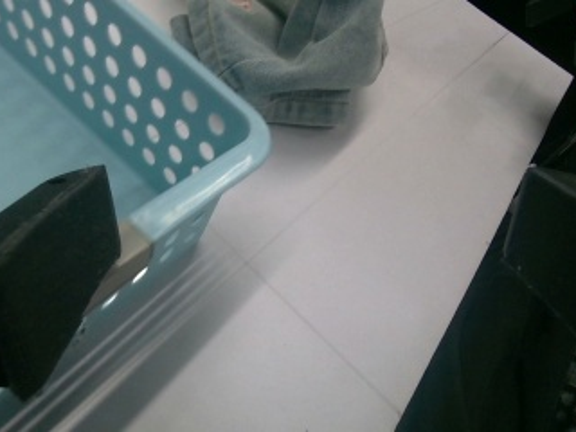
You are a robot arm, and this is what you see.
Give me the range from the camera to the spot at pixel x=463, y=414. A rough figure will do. It's about 20 cm away.
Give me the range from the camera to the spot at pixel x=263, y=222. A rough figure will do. It's about 22 cm away.
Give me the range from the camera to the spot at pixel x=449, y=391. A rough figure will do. It's about 21 cm away.
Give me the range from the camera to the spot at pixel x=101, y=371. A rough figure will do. It's about 15 cm away.
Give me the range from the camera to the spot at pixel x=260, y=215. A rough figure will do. It's about 22 cm away.
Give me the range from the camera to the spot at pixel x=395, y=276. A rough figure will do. It's about 24 cm away.
